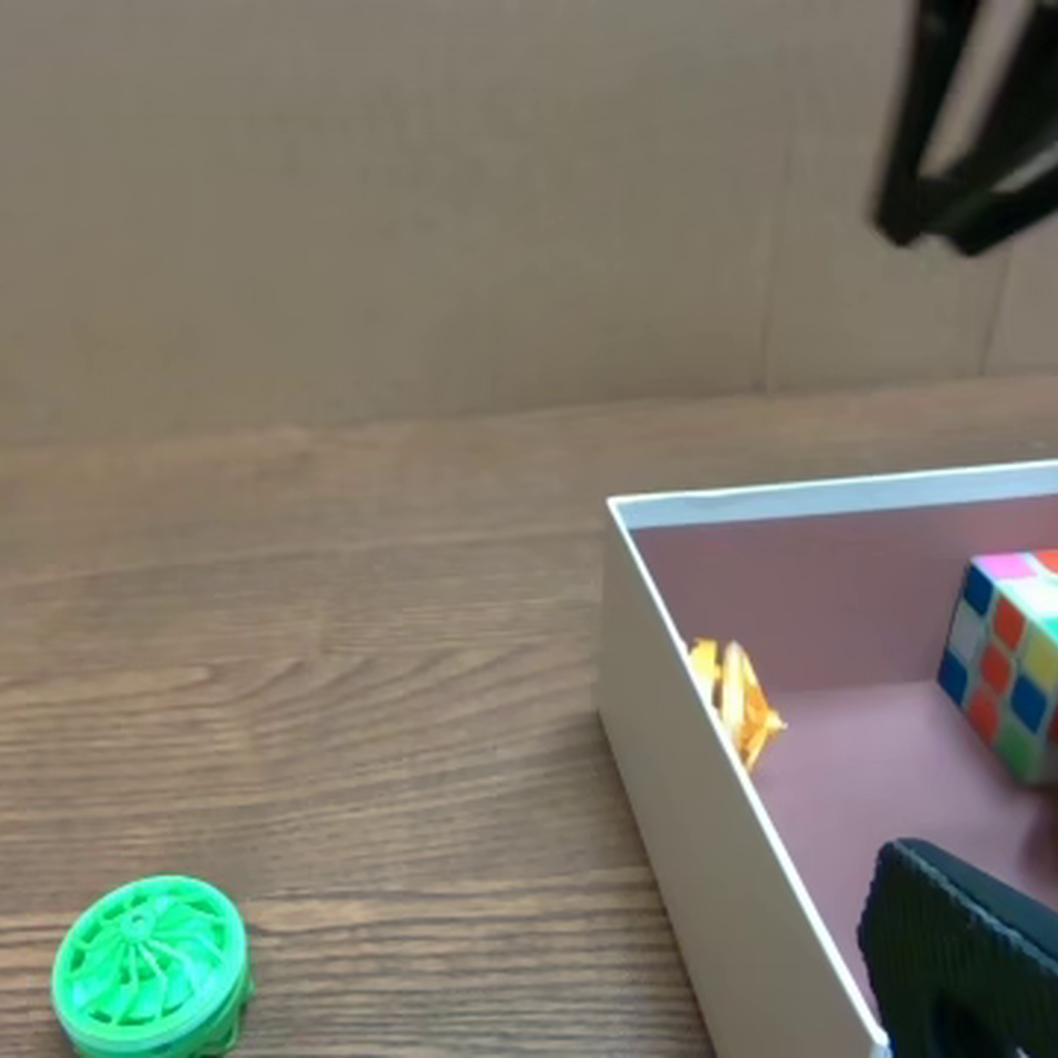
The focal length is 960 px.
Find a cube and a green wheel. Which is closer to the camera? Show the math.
Cube: at (1044, 601), depth ≈ 30.8 cm
Green wheel: at (151, 980), depth ≈ 24.9 cm
Depths: 24.9 < 30.8
Closer: green wheel
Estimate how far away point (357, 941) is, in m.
0.28
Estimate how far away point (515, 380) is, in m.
0.60
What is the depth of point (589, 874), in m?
0.30
